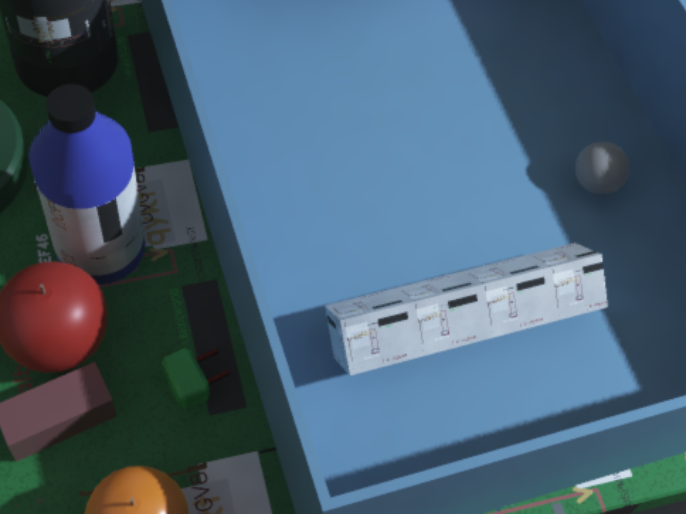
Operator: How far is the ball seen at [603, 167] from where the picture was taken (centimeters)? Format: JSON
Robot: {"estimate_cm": 87.9}
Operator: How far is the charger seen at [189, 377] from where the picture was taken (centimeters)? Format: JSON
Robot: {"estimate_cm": 77.8}
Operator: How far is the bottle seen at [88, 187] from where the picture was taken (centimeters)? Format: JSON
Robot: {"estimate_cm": 72.6}
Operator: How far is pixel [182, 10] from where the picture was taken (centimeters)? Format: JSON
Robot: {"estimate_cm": 97.6}
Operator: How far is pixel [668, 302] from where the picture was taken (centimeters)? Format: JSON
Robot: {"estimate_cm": 86.6}
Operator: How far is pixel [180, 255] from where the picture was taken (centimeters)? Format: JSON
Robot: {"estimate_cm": 85.5}
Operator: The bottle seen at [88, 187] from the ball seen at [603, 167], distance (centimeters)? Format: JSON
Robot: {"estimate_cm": 40.7}
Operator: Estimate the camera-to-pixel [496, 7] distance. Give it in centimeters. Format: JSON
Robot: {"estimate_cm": 100.7}
